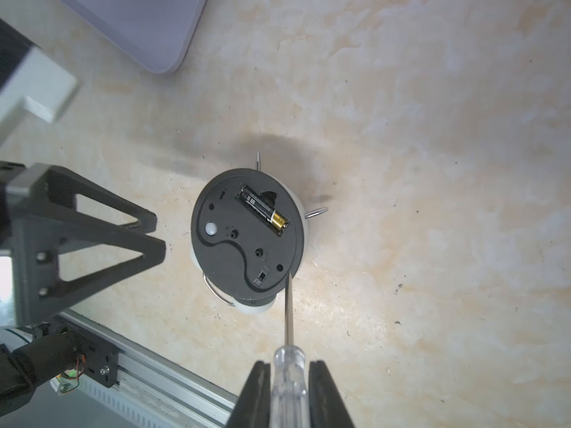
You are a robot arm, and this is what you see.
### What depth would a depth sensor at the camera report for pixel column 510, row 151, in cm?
19.2 centimetres

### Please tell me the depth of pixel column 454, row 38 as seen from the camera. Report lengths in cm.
19.8 centimetres

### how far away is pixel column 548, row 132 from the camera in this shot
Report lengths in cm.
18.3 centimetres

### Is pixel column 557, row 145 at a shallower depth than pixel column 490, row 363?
yes

